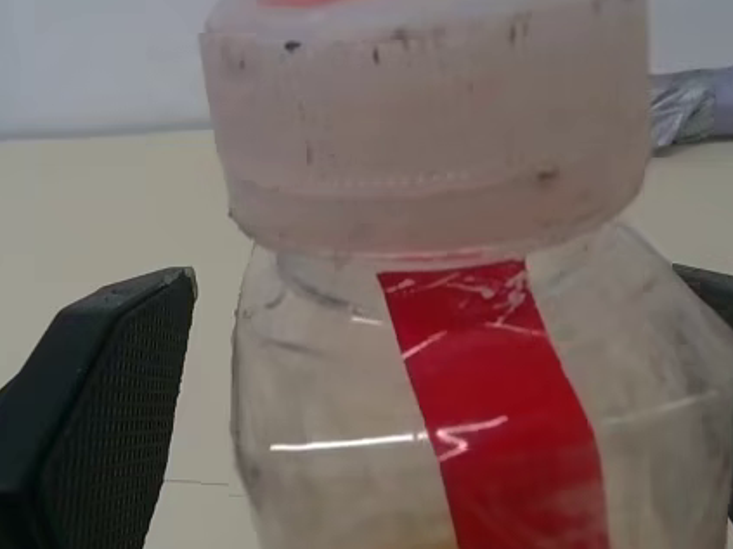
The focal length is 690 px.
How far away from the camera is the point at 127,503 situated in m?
0.073

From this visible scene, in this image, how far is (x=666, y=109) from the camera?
40.1cm

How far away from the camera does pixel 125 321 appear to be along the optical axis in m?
0.075

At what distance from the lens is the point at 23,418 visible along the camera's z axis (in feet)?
0.201

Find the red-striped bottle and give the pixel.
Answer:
(482, 399)

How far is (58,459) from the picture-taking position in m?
0.060

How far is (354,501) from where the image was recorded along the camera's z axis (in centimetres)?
5.7

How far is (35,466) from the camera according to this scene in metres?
0.058

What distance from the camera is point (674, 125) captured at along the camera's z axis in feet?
1.308
